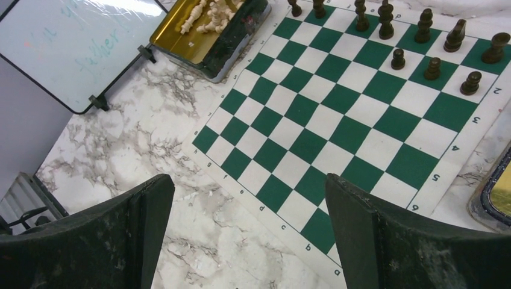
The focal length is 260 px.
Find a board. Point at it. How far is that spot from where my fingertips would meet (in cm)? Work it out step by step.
Where the fingertips would meet: at (247, 179), depth: about 14.9 cm
Board: at (316, 114), depth: about 34.4 cm
Ahead = object depth - fingertip depth = 34.4 - 14.9 = 19.5 cm
Right of the fingertips: about 8.4 cm
Down from the fingertips: about -6.1 cm
Distance = sqrt(ahead^2 + right^2 + down^2) = sqrt(19.5^2 + 8.4^2 + (-6.1)^2) = 22.1 cm
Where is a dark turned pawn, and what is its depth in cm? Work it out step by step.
Location: (469, 87)
Edges: (464, 94), (479, 72)
Apparent span = sqrt((479 - 464)^2 + (94 - 72)^2) = 27 px
Real span: about 2.6 cm
Depth = focal length * real span / apparent span = 260 * 2.6 / 27 = 25.0 cm
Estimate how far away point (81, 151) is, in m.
0.56
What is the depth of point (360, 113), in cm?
31.9
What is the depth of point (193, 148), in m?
0.42
